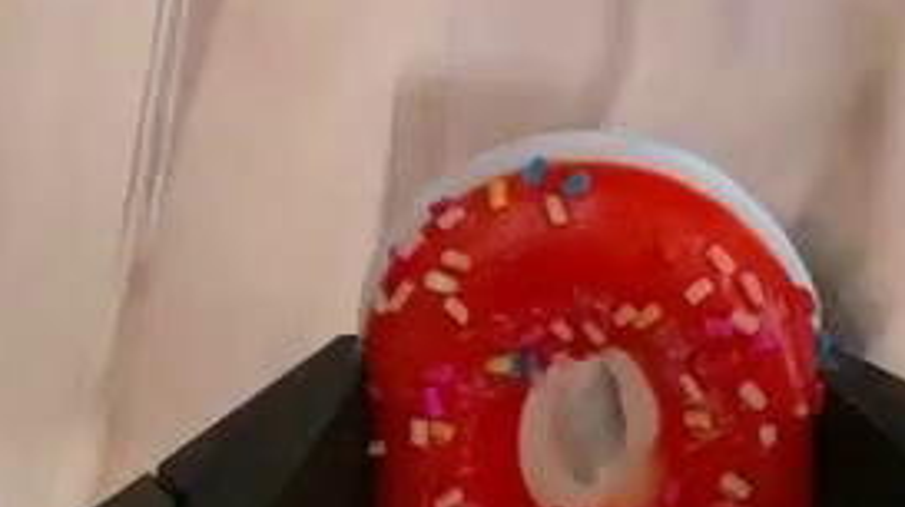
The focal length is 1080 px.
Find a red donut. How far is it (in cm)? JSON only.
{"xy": [588, 319], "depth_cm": 8.9}
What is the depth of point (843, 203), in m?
0.188
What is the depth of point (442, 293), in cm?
9.1
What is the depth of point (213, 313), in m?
0.211
